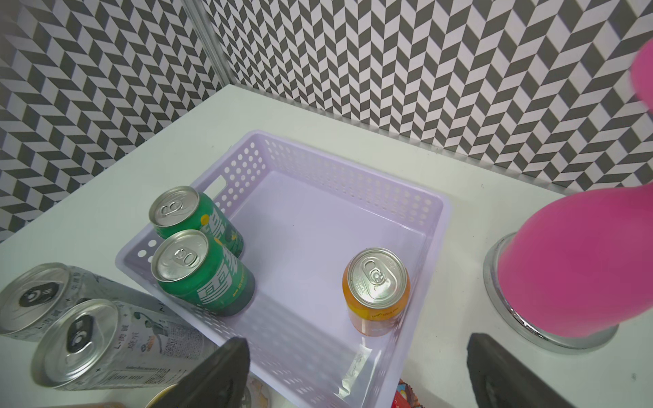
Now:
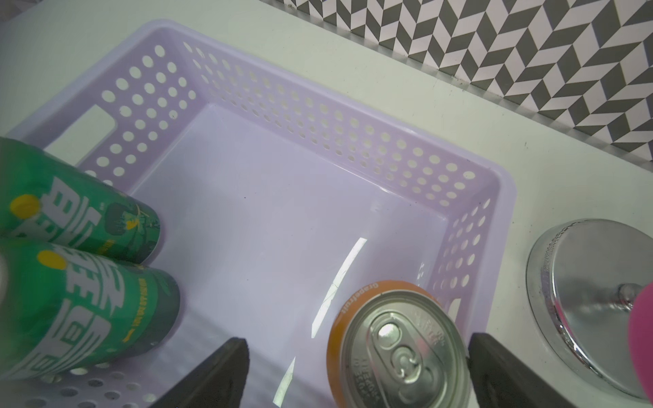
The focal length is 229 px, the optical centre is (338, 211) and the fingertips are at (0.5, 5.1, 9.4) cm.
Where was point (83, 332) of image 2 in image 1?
[224, 278]
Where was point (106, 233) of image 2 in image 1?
[224, 239]
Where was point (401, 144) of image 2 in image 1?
[387, 187]
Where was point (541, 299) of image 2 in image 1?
[491, 283]
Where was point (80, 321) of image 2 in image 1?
[224, 272]
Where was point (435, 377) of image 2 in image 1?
[391, 283]
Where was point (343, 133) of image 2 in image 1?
[354, 183]
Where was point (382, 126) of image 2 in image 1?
[376, 178]
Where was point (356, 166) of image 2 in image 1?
[363, 203]
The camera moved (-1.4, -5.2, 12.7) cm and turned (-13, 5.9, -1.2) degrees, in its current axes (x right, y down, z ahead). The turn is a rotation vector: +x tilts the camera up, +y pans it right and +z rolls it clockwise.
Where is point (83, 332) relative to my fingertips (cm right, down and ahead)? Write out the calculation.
In image 1: (224, 278)
Lens distortion: small
With the camera's turn undone = (224, 278) rotated by (13, -5.9, 1.2) degrees = (197, 224)
Parallax in x = 197 - 83 = 114 px
Pixels from centre = 197 - 338 = -141 px
Depth = (focal length * move right - pixels from centre * move ahead) / parallax = (229 * (-1.4) - (-141) * 12.7) / 114 = (-320.6 - (-1790.7)) / 114 = 1470.1 / 114 = 12.9 cm
Right of the camera ~ -14.5 cm
Down from the camera ~ 6.3 cm
Offset = (right, down, depth) - fingertips = (-14.5, 6.3, 12.9) - (0.5, 5.1, 9.4) = (-15.0, 1.2, 3.5) cm
Between the fingers? no
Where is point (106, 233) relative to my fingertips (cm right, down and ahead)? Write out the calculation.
In image 1: (224, 239)
Lens distortion: small
With the camera's turn undone = (224, 239) rotated by (13, -5.9, 1.2) degrees = (193, 184)
Parallax in x = 193 - 106 = 87 px
Pixels from centre = 193 - 338 = -145 px
Depth = (focal length * move right - pixels from centre * move ahead) / parallax = (229 * (-1.4) - (-145) * 12.7) / 87 = (-320.6 - (-1841.5)) / 87 = 1520.9 / 87 = 17.5 cm
Right of the camera ~ -17.9 cm
Down from the camera ~ 1.6 cm
Offset = (right, down, depth) - fingertips = (-17.9, 1.6, 17.5) - (0.5, 5.1, 9.4) = (-18.4, -3.5, 8.1) cm
Between the fingers? no
